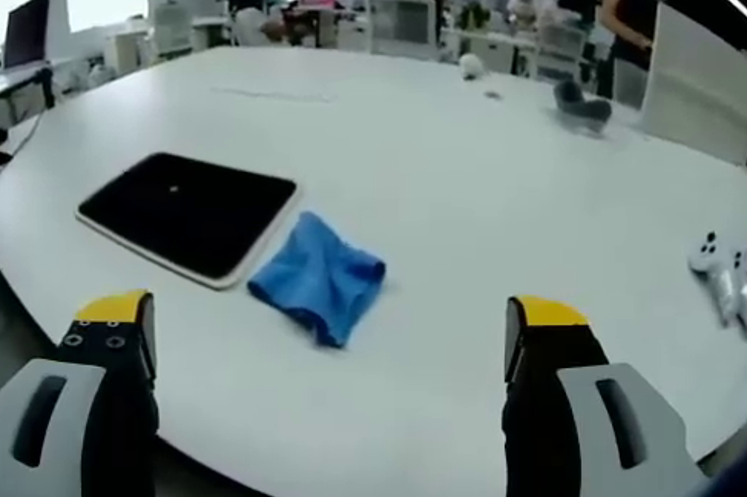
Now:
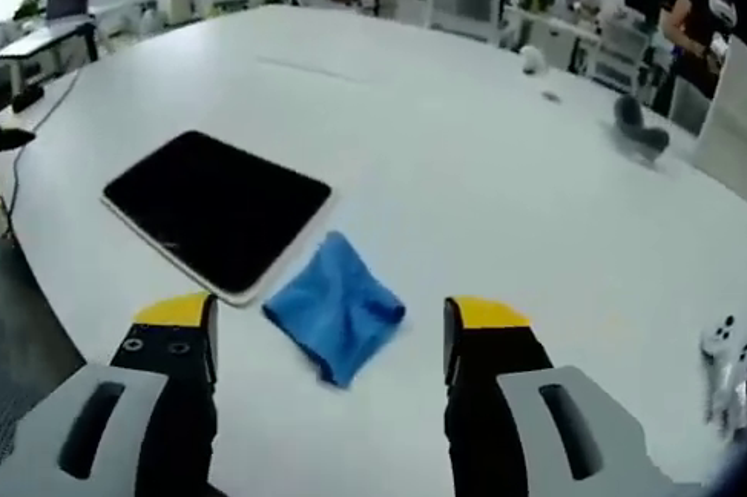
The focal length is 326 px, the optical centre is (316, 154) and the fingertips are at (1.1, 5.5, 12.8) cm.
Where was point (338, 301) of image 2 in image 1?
[320, 270]
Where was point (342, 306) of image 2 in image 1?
[325, 274]
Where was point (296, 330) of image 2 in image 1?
[283, 301]
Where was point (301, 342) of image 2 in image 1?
[289, 311]
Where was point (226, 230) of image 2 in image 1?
[201, 227]
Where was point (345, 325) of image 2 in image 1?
[331, 291]
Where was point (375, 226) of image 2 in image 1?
[342, 212]
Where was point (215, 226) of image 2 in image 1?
[190, 225]
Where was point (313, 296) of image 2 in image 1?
[295, 269]
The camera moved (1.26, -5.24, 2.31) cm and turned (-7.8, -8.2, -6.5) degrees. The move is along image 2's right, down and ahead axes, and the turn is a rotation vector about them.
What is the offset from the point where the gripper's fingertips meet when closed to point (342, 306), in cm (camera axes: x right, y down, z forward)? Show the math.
In image 1: (325, 274)
Lens distortion: too large to triangulate
Estimated depth: about 21.1 cm
Right of the camera: about 1.8 cm
Down from the camera: about 10.6 cm
From the fingertips = (right, down, depth) - fingertips = (1.8, 10.6, 21.1) - (1.1, 5.5, 12.8) = (0.7, 5.1, 8.3) cm
Between the fingers? no
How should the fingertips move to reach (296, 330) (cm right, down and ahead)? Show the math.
In image 1: (283, 301)
Lens distortion: too large to triangulate
Estimated depth: about 20.5 cm
Right of the camera: about -1.4 cm
Down from the camera: about 12.4 cm
From the fingertips = (right, down, depth) - fingertips = (-1.4, 12.4, 20.5) - (1.1, 5.5, 12.8) = (-2.5, 6.9, 7.7) cm
Between the fingers? no
